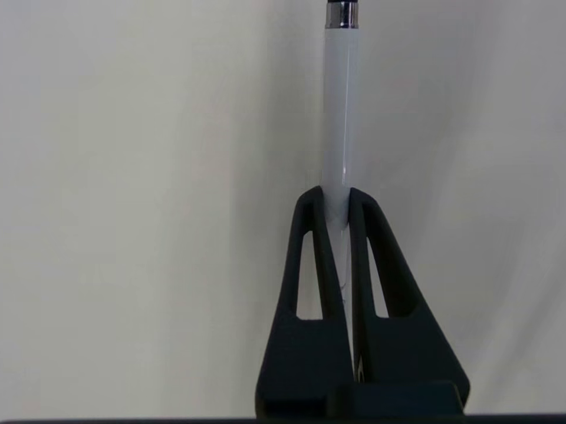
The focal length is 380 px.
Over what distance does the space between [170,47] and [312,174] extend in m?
0.059

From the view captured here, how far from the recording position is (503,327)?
0.148 meters

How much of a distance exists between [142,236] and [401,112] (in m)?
0.103

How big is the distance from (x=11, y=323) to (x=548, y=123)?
0.220m

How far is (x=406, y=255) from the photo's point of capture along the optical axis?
0.457 feet

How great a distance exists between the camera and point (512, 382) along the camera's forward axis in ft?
0.523

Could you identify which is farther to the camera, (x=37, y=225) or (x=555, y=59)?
(x=37, y=225)

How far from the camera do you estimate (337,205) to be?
0.397 ft

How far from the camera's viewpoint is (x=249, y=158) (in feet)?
0.427

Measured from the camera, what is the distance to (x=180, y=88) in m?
0.123

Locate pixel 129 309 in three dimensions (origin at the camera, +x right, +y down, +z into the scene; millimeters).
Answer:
(-62, 40, 159)

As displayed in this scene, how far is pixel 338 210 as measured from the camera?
4.78 inches

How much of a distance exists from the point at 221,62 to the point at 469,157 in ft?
0.282

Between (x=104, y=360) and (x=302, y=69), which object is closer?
(x=302, y=69)

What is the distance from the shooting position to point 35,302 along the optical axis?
0.530ft

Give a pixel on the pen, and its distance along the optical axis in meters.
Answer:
(339, 112), 0.112 meters

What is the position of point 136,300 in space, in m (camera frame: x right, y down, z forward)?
(-0.059, 0.036, 0.157)

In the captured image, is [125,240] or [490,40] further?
[125,240]
